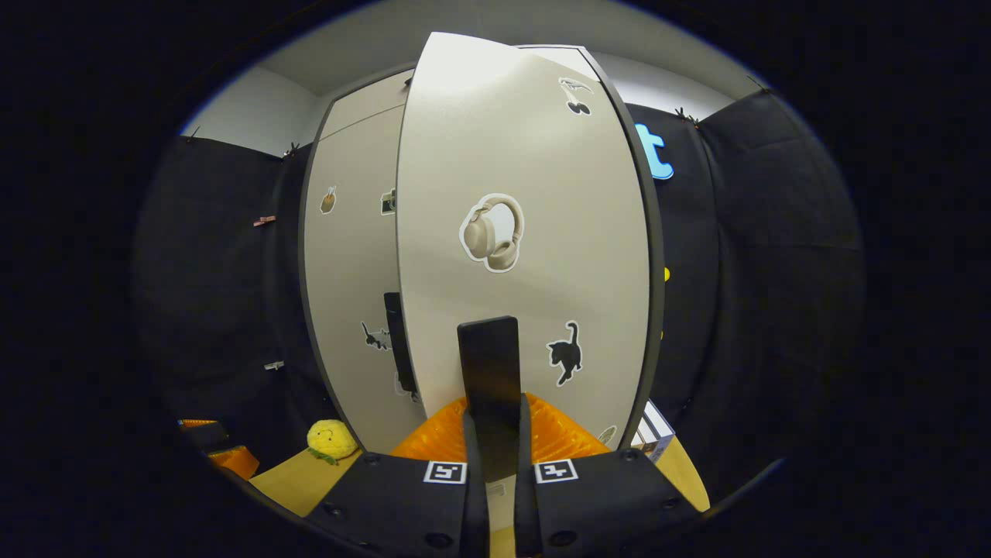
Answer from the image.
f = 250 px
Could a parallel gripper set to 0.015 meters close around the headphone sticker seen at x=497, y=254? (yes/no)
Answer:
No.
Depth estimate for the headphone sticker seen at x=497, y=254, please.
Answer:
I'd say 129 millimeters.
